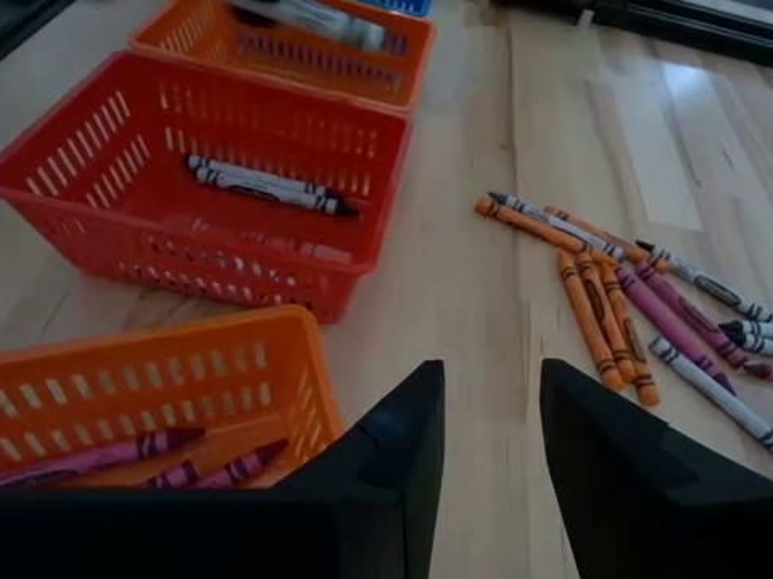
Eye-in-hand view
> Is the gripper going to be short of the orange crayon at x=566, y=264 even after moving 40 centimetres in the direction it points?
no
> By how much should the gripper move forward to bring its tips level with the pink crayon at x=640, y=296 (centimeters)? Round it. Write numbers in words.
eighteen centimetres
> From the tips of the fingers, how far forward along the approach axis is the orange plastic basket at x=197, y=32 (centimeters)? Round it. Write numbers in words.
twenty-six centimetres
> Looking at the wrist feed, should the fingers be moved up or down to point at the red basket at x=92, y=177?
up
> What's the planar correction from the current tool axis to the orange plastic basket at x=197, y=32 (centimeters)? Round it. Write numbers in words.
left by sixteen centimetres, up by nine centimetres
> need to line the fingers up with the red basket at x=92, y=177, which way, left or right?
left
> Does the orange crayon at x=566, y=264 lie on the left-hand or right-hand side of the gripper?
right
